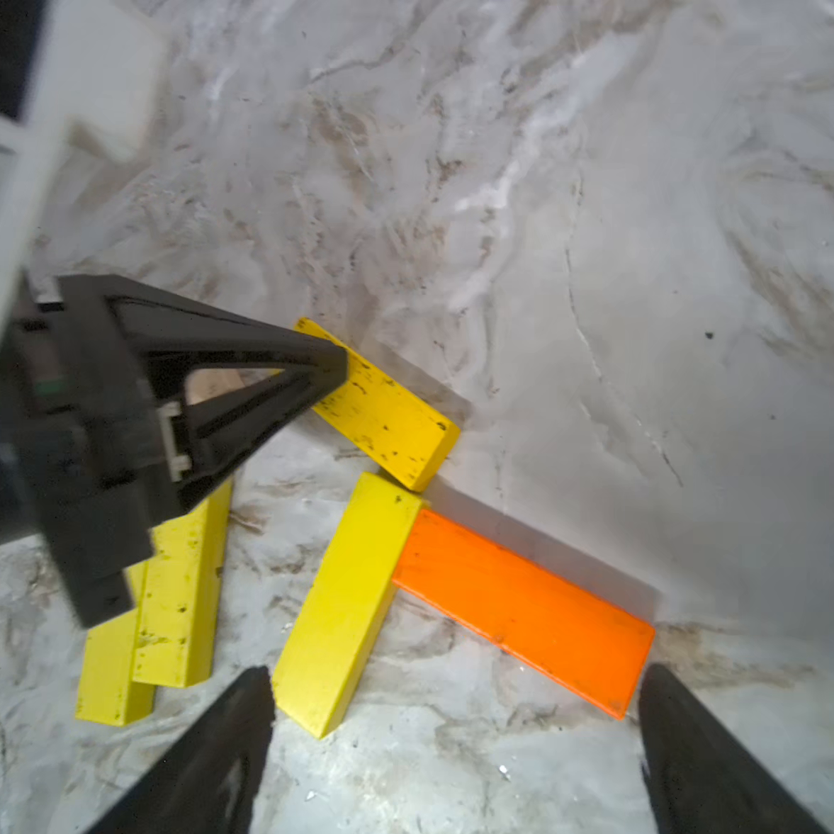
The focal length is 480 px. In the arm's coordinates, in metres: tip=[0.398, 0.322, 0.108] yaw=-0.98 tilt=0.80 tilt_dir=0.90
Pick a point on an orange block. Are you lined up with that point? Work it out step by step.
Orange block: pixel (525, 609)
Spot straight below the gripper: (522, 645)
Error right in the picture ≈ 0.001 m
Error up in the picture ≈ 0.011 m
Picture right, in the arm's axes = (cos(yaw), sin(yaw)) = (cos(-0.98), sin(-0.98)) = (0.557, -0.830)
Picture up, in the arm's axes = (-sin(yaw), cos(yaw)) = (0.830, 0.557)
Move = error right * picture right + error up * picture up = 0.001 * (0.557, -0.830) + 0.011 * (0.830, 0.557) = (0.010, 0.005) m
Target = tip + move = (0.398, 0.322) + (0.010, 0.005) = (0.408, 0.327) m
Distance to move = sqrt(0.010^2 + 0.005^2) = 0.011 m
Lined up (within 0.02 m)? 0.011 < 0.02, so yes
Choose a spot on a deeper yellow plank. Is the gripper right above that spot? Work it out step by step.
Deeper yellow plank: pixel (176, 633)
Spot straight below the gripper: (522, 645)
Error right in the picture ≈ -0.148 m
Error up in the picture ≈ -0.002 m
Picture right, in the arm's axes = (cos(yaw), sin(yaw)) = (cos(-0.98), sin(-0.98)) = (0.557, -0.830)
Picture up, in the arm's axes = (-sin(yaw), cos(yaw)) = (0.830, 0.557)
Move = error right * picture right + error up * picture up = -0.148 * (0.557, -0.830) + (-0.002) * (0.830, 0.557) = (-0.084, 0.122) m
Target = tip + move = (0.398, 0.322) + (-0.084, 0.122) = (0.314, 0.444) m
Distance to move = sqrt((-0.084)^2 + 0.122^2) = 0.148 m
Lined up (within 0.02 m)? 0.148 >= 0.02, so no
